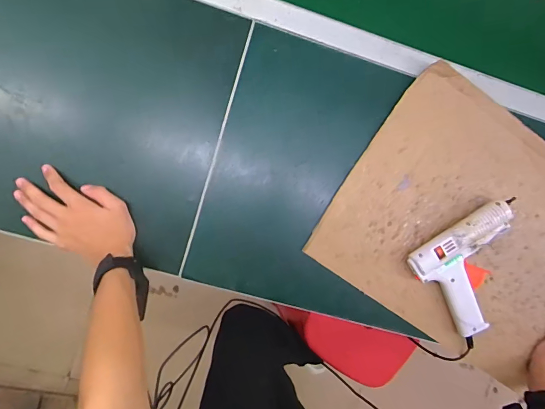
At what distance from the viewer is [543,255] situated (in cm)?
54.5

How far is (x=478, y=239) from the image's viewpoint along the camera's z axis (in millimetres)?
514

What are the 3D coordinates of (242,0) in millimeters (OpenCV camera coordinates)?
(-43, -302, 541)

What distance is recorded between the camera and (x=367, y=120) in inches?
21.55

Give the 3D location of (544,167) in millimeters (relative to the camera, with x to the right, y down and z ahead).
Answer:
(431, -59, 539)

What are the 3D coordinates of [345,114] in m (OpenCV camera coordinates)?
(0.113, -0.140, 0.550)

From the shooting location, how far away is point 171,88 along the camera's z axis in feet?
1.850

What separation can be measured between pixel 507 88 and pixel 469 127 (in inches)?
4.26

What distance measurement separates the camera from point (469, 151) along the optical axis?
54.0 cm

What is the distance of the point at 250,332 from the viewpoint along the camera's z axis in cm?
74.3

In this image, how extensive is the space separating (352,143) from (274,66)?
0.541ft

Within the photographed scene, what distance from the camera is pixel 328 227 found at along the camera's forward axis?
0.546 m

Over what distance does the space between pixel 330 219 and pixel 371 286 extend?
0.124 meters

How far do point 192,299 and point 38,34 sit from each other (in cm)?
90.9

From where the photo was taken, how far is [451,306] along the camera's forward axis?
1.749 ft

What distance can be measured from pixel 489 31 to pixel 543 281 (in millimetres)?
1063

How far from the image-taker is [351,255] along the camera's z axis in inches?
21.63

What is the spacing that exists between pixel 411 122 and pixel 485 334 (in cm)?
35.8
